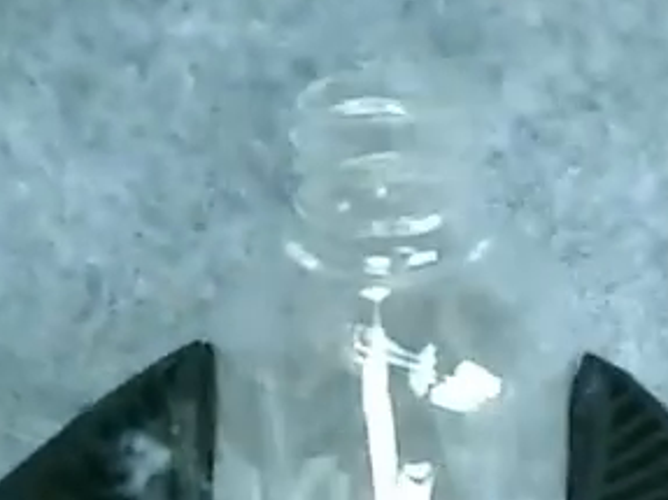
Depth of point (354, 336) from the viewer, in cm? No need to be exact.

13 centimeters

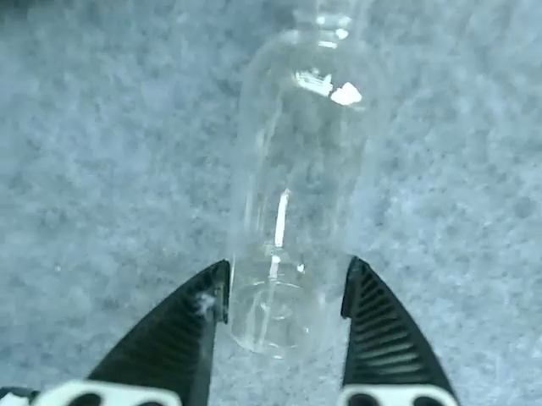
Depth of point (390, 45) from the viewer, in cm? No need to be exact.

12 centimeters

